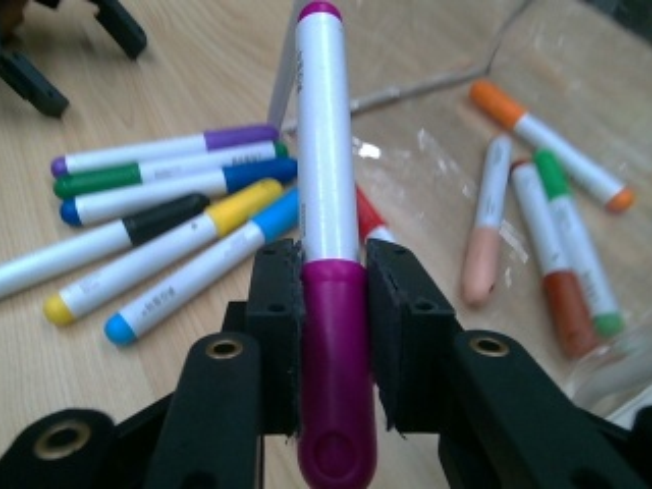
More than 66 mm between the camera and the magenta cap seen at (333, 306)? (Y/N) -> Y.
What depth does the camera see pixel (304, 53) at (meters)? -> Looks like 0.159 m.
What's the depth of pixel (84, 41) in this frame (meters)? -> The camera is 0.334 m from pixel (84, 41).
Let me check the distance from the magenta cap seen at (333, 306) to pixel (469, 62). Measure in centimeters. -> It comes to 35.5 cm.
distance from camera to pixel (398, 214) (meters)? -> Approximately 0.271 m.
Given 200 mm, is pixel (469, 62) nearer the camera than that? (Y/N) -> N.
